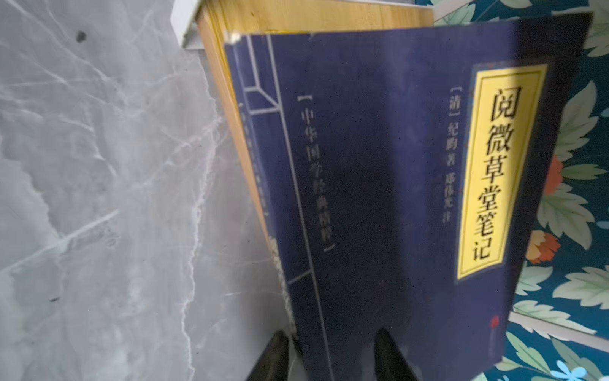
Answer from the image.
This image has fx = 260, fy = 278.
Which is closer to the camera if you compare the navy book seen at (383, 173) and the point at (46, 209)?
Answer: the navy book seen at (383, 173)
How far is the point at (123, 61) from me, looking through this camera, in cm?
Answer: 12.8 cm
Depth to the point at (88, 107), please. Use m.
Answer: 0.122 m
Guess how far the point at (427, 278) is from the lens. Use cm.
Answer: 11.3 cm
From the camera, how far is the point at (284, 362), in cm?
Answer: 8.7 cm
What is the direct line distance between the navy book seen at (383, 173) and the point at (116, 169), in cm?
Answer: 12.1 cm
